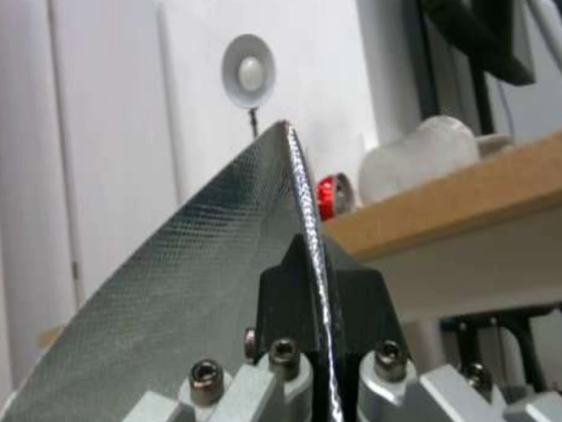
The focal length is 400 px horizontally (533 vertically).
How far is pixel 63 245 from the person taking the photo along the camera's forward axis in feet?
4.185

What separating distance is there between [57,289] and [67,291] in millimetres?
28

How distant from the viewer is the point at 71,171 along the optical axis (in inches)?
52.50

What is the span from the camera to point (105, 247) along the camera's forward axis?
136.2 centimetres

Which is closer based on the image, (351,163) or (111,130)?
(351,163)

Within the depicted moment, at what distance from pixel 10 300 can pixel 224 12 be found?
98.5 cm

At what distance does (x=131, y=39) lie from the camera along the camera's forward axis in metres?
1.607

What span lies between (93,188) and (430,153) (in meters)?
1.252

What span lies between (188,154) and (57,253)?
1.806ft

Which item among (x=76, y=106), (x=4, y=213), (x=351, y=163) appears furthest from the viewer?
(x=76, y=106)

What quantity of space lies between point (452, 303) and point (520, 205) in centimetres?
11.2

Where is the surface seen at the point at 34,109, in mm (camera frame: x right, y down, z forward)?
(-824, -253, 1332)

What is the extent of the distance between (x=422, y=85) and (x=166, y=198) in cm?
98.4

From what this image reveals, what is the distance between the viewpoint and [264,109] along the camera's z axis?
1.298 meters

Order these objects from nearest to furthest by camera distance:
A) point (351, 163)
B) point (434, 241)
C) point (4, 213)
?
point (434, 241)
point (351, 163)
point (4, 213)

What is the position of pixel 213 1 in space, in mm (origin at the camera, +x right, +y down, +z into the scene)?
(-248, -572, 1481)

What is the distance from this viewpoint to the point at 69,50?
1.420 m

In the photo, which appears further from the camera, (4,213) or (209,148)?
(209,148)

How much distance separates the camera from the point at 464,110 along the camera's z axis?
1.318 m

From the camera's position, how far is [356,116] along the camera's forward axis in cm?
104.9

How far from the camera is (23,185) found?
4.104 ft

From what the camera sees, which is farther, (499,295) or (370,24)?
(370,24)

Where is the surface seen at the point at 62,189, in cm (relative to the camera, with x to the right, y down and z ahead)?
(-72.2, -5.1, 130.6)
